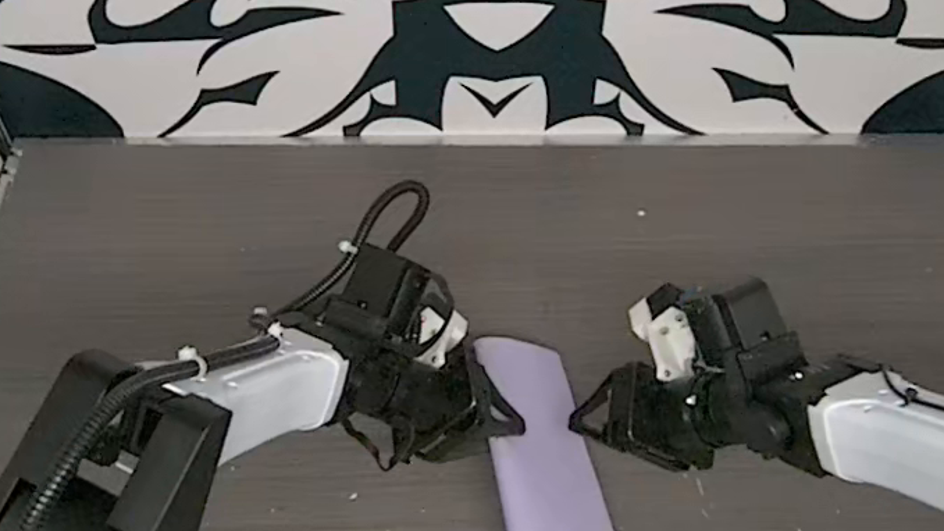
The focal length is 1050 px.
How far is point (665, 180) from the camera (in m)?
1.27
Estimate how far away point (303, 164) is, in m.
1.27
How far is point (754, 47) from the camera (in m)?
1.19
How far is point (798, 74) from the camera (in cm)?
122.6
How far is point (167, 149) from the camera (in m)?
1.27
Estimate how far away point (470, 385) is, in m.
0.85
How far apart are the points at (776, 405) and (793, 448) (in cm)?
3.0
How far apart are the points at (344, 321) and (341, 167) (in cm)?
50.5
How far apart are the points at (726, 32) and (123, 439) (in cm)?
85.8
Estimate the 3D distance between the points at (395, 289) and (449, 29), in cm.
45.0
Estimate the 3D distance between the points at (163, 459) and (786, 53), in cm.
91.7
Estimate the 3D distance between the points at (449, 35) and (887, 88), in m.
0.52
